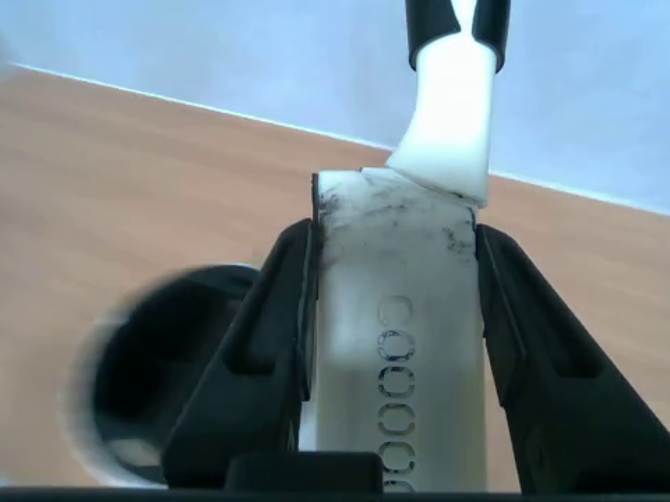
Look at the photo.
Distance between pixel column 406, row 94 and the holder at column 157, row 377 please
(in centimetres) 52.2 centimeters
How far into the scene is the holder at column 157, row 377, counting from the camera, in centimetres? 29.8 centimeters
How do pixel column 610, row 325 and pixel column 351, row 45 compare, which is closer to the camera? Pixel column 610, row 325
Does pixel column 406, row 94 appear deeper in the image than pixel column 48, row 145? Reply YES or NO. NO
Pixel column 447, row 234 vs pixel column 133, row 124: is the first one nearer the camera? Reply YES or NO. YES
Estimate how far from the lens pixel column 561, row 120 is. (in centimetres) 58.3 centimeters
